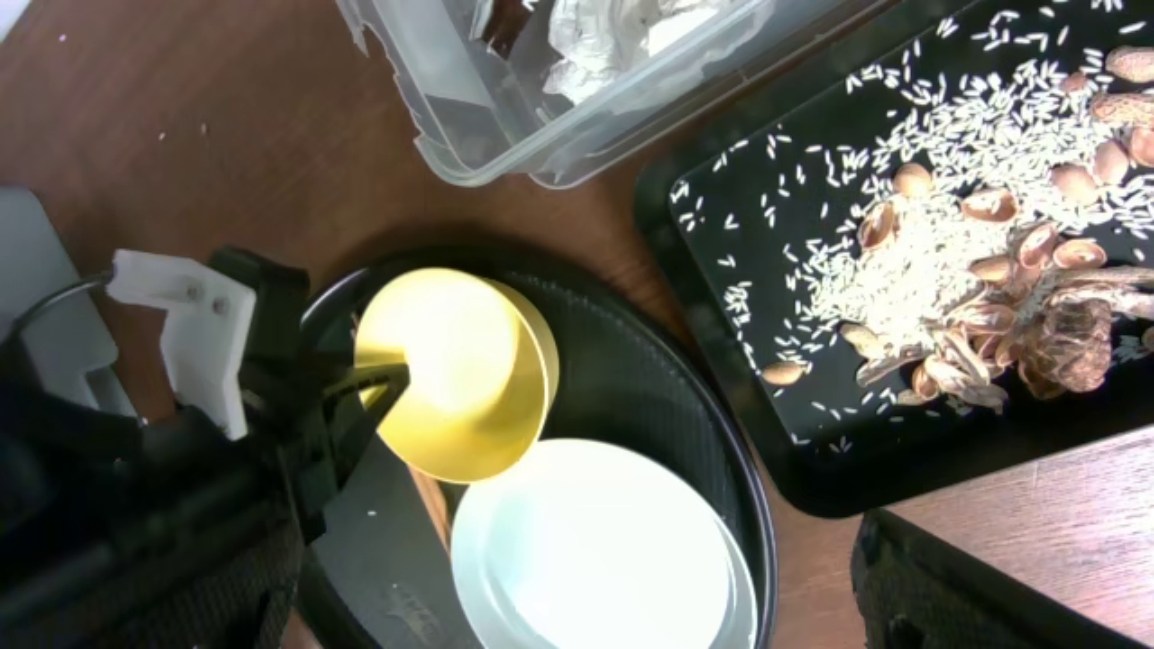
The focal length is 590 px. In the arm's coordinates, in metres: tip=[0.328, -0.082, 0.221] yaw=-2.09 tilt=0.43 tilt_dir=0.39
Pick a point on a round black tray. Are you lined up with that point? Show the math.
Round black tray: at (635, 402)
Where the gripper would land: (721, 322)
Error right in the image ≈ -0.045 m
Error up in the image ≈ -0.049 m
Image right, in the arm's axes = (cos(yaw), sin(yaw)) = (cos(-2.09), sin(-2.09)) = (-0.496, -0.868)
Image up, in the arm's axes = (-sin(yaw), cos(yaw)) = (0.868, -0.496)
Move = error right × image right + error up × image up = -0.045 × (-0.496, -0.868) + (-0.049) × (0.868, -0.496) = (-0.020, 0.063) m
New position = tip + move = (0.328, -0.082) + (-0.020, 0.063) = (0.308, -0.019) m
Length of the move = √((-0.020)² + 0.063²) = 0.066 m
Lined up (within 0.02 m)? 0.066 ≥ 0.02, so no
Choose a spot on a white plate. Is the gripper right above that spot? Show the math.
White plate: at (599, 565)
Where the gripper would land: (721, 322)
Error right in the image ≈ -0.064 m
Error up in the image ≈ -0.154 m
Image right, in the arm's axes = (cos(yaw), sin(yaw)) = (cos(-2.09), sin(-2.09)) = (-0.496, -0.868)
Image up, in the arm's axes = (-sin(yaw), cos(yaw)) = (0.868, -0.496)
Move = error right × image right + error up × image up = -0.064 × (-0.496, -0.868) + (-0.154) × (0.868, -0.496) = (-0.102, 0.132) m
New position = tip + move = (0.328, -0.082) + (-0.102, 0.132) = (0.226, 0.050) m
Length of the move = √((-0.102)² + 0.132²) = 0.167 m
Lined up (within 0.02 m)? 0.167 ≥ 0.02, so no
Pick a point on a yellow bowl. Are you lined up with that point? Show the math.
Yellow bowl: at (451, 323)
Where the gripper would land: (721, 322)
Error right in the image ≈ -0.155 m
Error up in the image ≈ -0.009 m
Image right, in the arm's axes = (cos(yaw), sin(yaw)) = (cos(-2.09), sin(-2.09)) = (-0.496, -0.868)
Image up, in the arm's axes = (-sin(yaw), cos(yaw)) = (0.868, -0.496)
Move = error right × image right + error up × image up = -0.155 × (-0.496, -0.868) + (-0.009) × (0.868, -0.496) = (0.069, 0.139) m
New position = tip + move = (0.328, -0.082) + (0.069, 0.139) = (0.397, 0.057) m
Length of the move = √(0.069² + 0.139²) = 0.155 m
Lined up (within 0.02 m)? 0.155 ≥ 0.02, so no
